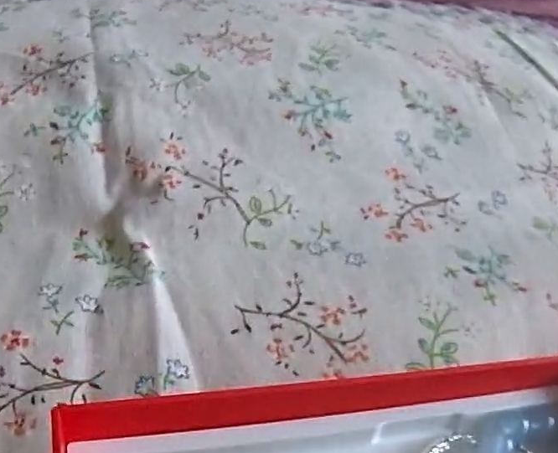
Quick check: how far is the spot at <220, 418> from the spot at <327, 421>, in m? Just the number. Answer: 0.032
Measured from the camera, is the red box at <477, 389> farther than the spot at <220, 418>? Write 1 for yes and 0 for no. Answer: 1
What's the camera's distance to the spot at <54, 383>, in m? Just the number. Answer: 0.205
How far does the red box at <477, 389> sit from the spot at <438, 355>, in m? Just the number. Answer: 0.066
What is the depth value of the spot at <266, 388>, in m? Just the number. Answer: 0.159
Could you estimate how much farther the spot at <534, 234> is from the camera than the spot at <438, 355>, in m? Just the number. Answer: 0.073
Guess how far the spot at <364, 213> is from the lens. I need it in m. Just the number. Answer: 0.309
Estimate how far from the lens the spot at <327, 421> is. I need it in m. Just the number. Answer: 0.169
